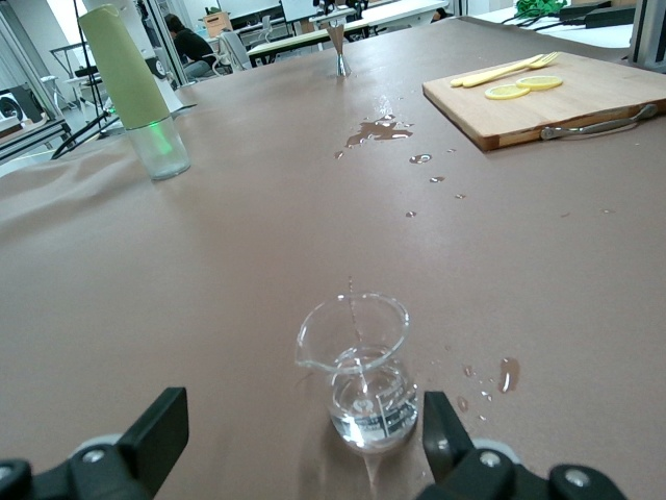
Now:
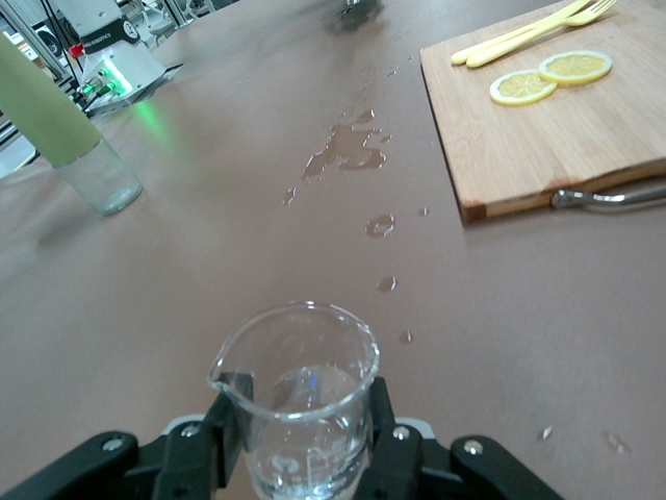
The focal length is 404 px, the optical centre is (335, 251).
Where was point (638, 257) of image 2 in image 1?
[600, 152]
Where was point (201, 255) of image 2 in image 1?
[270, 187]
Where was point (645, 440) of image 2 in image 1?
[623, 208]
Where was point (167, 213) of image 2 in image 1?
[223, 172]
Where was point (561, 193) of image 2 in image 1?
[546, 128]
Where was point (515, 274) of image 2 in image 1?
[526, 166]
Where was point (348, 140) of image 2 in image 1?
[376, 128]
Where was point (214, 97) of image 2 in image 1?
[240, 118]
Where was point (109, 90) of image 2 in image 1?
hidden
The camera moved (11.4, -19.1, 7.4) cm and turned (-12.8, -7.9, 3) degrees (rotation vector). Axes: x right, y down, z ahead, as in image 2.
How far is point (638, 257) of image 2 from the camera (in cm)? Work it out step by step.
Same point in image 1: (600, 152)
Lens distortion: small
With the camera's turn undone = (600, 152) rotated by (12.8, 7.9, -3) degrees = (711, 11)
Shift in y = 11 - 257 = -246 px
Pixels from centre = 11 - 251 = -240 px
Depth = (focal length * move down - pixels from centre * move ahead) / shift = (404 * (-19.1) - (-240) * 7.4) / (-246) = (-7716.4 - (-1776)) / (-246) = -5940.4 / (-246) = 24.1 cm
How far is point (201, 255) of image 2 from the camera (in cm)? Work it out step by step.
Same point in image 1: (270, 187)
Lens distortion: small
With the camera's turn undone = (270, 187) rotated by (12.8, 7.9, -3) degrees = (318, 93)
Shift in y = 93 - 255 = -162 px
Pixels from centre = 93 - 251 = -158 px
Depth = (focal length * move down - pixels from centre * move ahead) / shift = (404 * (-19.1) - (-158) * 7.4) / (-162) = (-7716.4 - (-1169.2)) / (-162) = -6547.2 / (-162) = 40.4 cm
